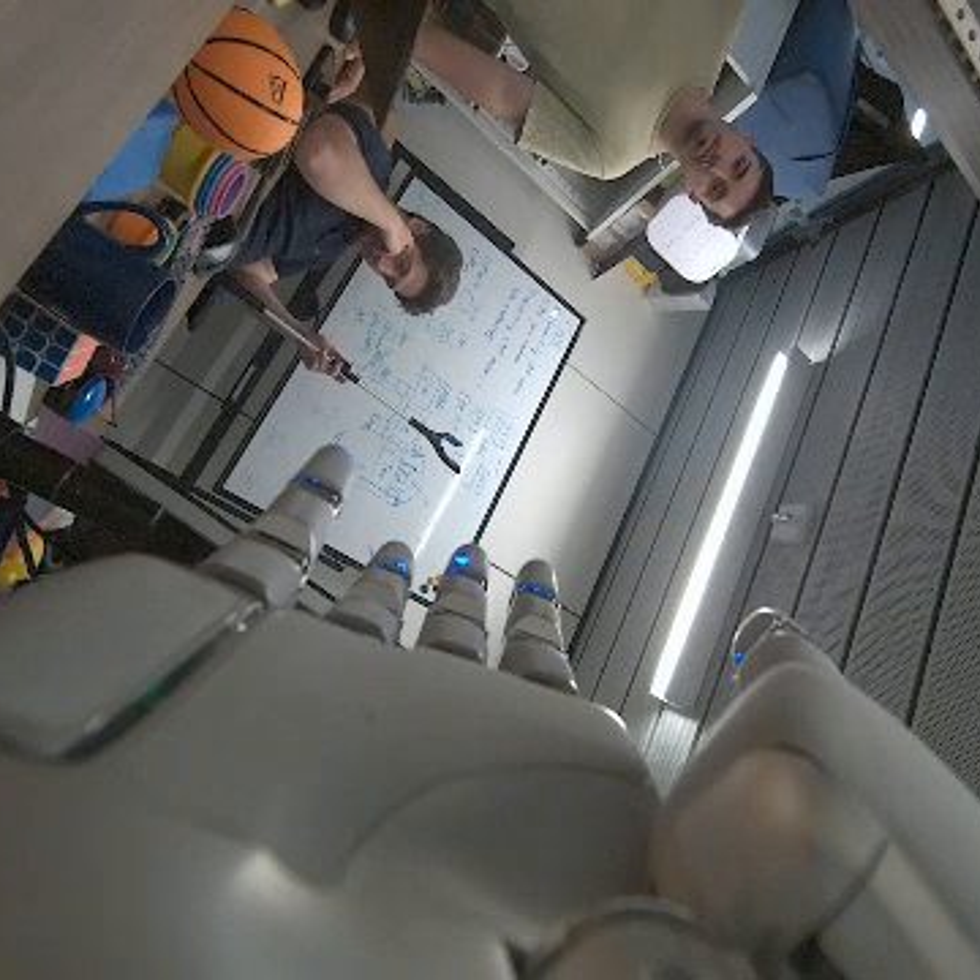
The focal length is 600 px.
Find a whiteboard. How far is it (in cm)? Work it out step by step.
Pixel: (464, 363)
Edges: (330, 537), (506, 256)
Apparent size = sqrt((506 - 330)^2 + (537 - 256)^2) = 332 px
Actual size ≈ 106.0 cm
Distance = focal length * actual size / apparent size = 600 * 106.0 / 332 = 191.6 cm
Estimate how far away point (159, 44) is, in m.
0.409
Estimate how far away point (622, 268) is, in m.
2.626
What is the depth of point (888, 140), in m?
2.041
